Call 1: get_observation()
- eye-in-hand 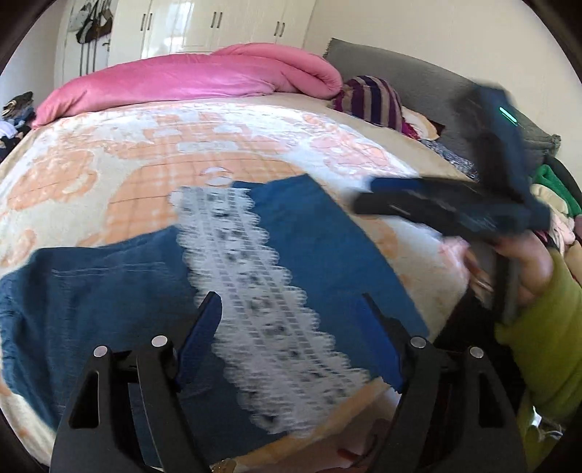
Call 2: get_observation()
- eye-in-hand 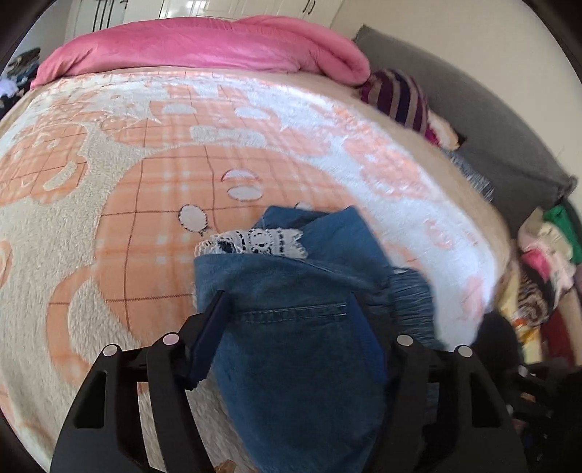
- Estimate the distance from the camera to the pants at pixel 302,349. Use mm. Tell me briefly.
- Close to 107 millimetres.
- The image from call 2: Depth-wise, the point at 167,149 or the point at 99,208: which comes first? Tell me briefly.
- The point at 99,208 is nearer.
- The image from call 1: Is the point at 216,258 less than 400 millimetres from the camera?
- yes
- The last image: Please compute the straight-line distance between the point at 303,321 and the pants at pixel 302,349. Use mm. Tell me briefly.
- Straight line: 16 millimetres.
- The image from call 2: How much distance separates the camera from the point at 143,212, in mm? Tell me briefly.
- Estimated at 162 millimetres.
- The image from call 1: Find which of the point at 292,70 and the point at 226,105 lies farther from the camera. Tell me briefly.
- The point at 292,70, it's more distant.
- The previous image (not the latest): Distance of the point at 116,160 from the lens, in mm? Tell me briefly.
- Approximately 256 millimetres.
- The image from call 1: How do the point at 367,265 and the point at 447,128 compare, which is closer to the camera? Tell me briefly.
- Looks like the point at 367,265.
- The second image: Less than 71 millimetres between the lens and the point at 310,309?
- no
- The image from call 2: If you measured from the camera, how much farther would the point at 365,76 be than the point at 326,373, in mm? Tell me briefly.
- Around 883 millimetres, I think.
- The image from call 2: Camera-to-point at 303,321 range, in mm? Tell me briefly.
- Close to 115 millimetres.
